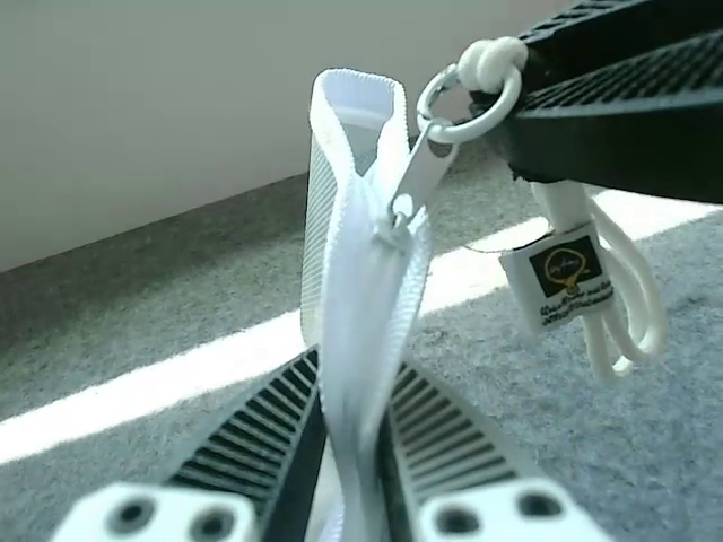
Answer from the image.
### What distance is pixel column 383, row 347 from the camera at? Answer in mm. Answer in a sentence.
The range from the camera to pixel column 383, row 347 is 110 millimetres.

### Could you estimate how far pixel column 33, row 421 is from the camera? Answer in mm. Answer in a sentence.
Pixel column 33, row 421 sits 333 millimetres from the camera.

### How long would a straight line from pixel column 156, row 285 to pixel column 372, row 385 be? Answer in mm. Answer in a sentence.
The distance of pixel column 156, row 285 from pixel column 372, row 385 is about 352 millimetres.

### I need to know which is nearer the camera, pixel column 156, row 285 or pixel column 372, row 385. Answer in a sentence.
Checking pixel column 156, row 285 against pixel column 372, row 385, the one with less depth is pixel column 372, row 385.

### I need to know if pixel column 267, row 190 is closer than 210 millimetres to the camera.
nope

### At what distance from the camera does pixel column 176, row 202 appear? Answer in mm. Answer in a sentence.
Looking through the camera, pixel column 176, row 202 is about 507 millimetres away.

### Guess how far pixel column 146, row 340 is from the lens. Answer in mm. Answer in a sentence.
The range from the camera to pixel column 146, row 340 is 372 millimetres.

